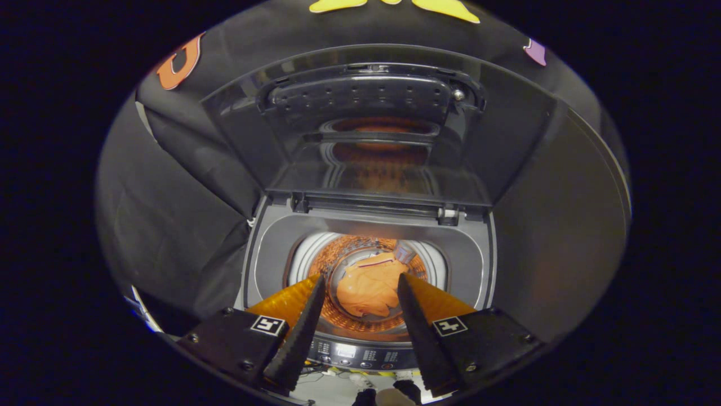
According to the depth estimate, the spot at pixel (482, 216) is 21.6cm from the camera.
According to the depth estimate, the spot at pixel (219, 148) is 52.6cm from the camera.
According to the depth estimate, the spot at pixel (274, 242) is 25.0cm from the camera.
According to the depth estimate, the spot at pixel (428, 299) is 10.0cm from the camera.
